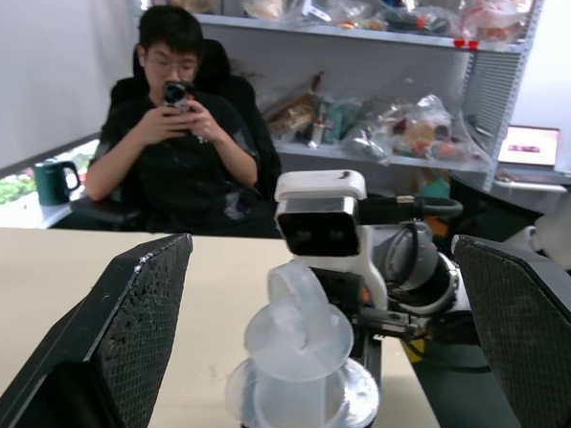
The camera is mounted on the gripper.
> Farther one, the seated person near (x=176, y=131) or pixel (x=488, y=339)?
the seated person near (x=176, y=131)
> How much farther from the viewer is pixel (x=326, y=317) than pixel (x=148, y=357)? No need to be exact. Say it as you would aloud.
nine centimetres
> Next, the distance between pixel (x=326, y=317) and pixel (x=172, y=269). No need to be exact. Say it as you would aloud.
nine centimetres
